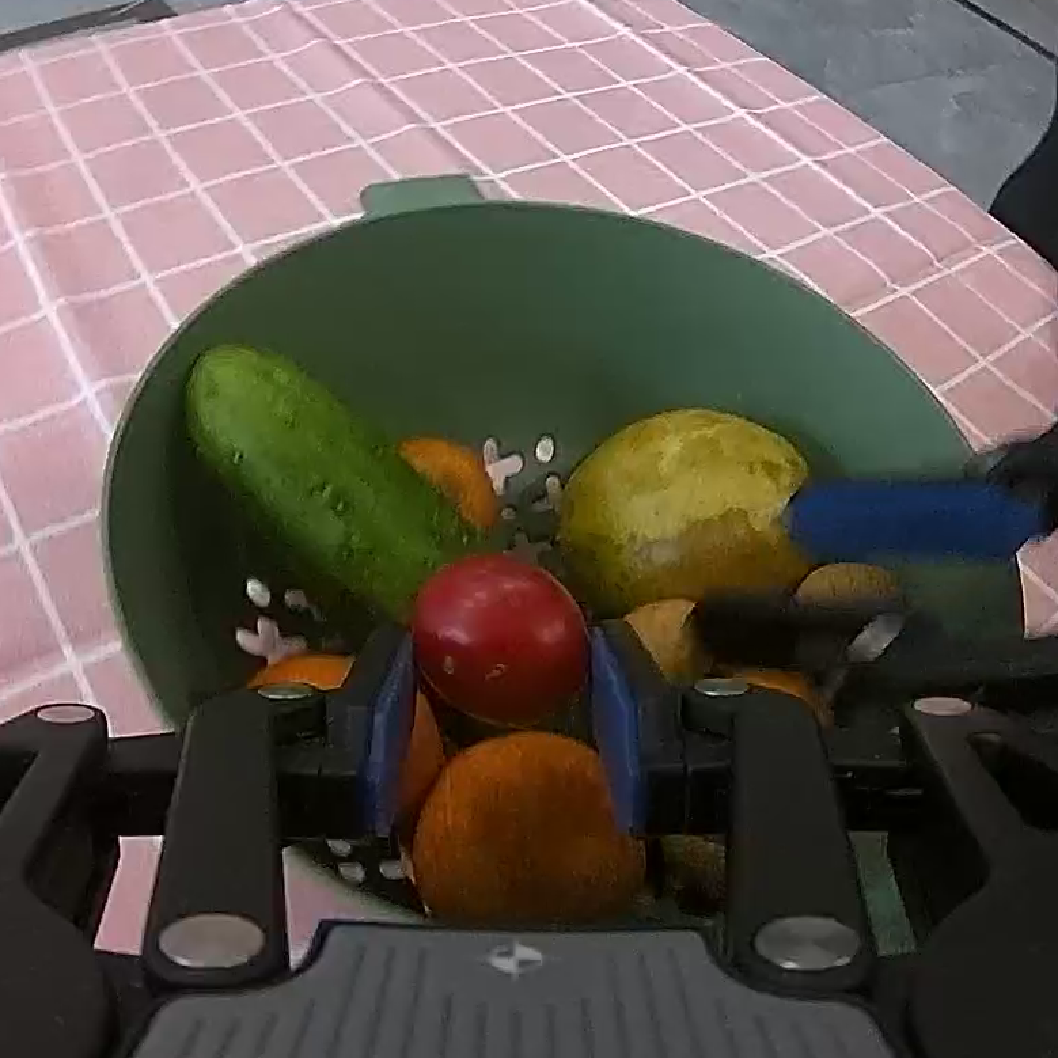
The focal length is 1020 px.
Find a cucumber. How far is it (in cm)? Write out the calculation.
Position in the image: (319, 478)
Edge pixels: (267, 525), (366, 424)
Size in the image = sqrt((366 - 267)^2 + (525 - 424)^2) = 141 px
Real size: about 3.0 cm
Distance = focal length * real size / size in the image = 1020 * 3.0 / 141 = 21.7 cm
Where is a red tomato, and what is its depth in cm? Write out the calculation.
Position in the image: (503, 641)
Edge pixels: (492, 555), (507, 729)
Size in the image = sqrt((507 - 492)^2 + (729 - 555)^2) = 175 px
Real size: about 2.6 cm
Distance = focal length * real size / size in the image = 1020 * 2.6 / 175 = 15.2 cm
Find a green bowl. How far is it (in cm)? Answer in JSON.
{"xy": [645, 315], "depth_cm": 28.0}
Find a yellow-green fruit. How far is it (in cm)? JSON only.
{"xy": [672, 492], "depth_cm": 23.5}
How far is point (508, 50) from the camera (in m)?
0.505
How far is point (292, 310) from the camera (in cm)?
24.3
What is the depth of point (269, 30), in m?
0.486
